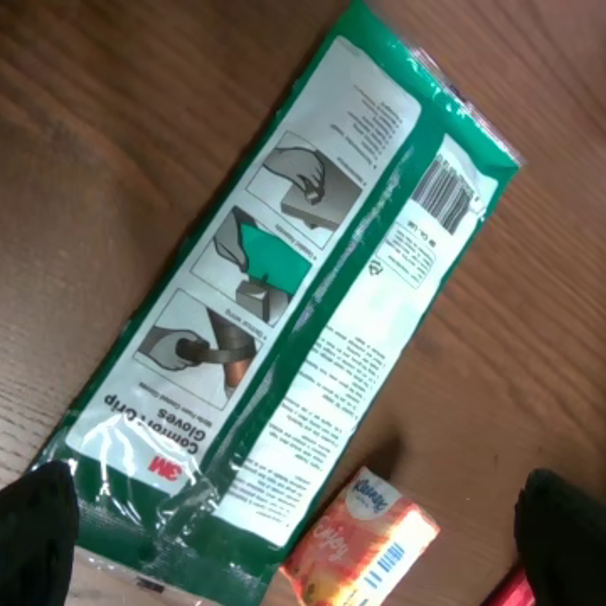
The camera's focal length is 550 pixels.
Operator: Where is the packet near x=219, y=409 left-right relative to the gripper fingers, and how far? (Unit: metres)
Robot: It comes to 0.039 metres to the left.
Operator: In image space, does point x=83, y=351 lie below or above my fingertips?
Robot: In the camera image, point x=83, y=351 is above the fingertips.
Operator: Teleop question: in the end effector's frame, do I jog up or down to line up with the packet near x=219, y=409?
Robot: Move the gripper down.
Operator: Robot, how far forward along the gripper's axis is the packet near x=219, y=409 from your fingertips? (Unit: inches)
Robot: Looks like 5.8 inches.
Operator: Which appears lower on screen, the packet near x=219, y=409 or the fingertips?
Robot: In the camera image, the fingertips appear lower than the packet near x=219, y=409.
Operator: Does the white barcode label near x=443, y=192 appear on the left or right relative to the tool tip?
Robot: Right, I think.
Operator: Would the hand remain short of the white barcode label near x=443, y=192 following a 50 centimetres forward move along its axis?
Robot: no
